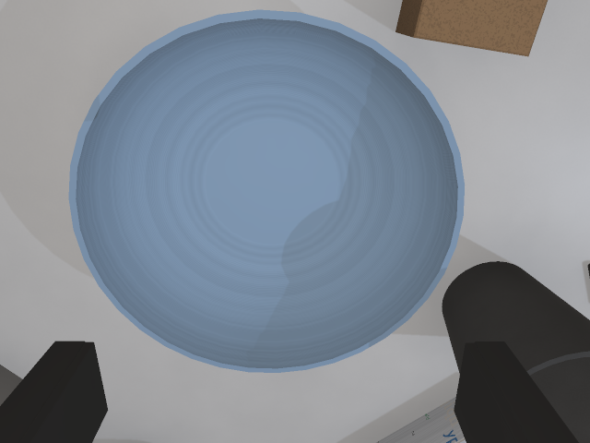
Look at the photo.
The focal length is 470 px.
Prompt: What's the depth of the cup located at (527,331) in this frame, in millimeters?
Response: Around 215 mm.

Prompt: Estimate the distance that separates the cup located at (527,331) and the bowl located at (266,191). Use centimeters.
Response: Around 14.4 cm.

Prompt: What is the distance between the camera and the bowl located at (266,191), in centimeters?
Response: Around 25.6 cm.

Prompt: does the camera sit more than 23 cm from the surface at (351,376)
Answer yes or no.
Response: Yes.

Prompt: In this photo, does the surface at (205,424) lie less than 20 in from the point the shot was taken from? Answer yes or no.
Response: Yes.

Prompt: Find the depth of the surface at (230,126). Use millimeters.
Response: Around 240 mm.

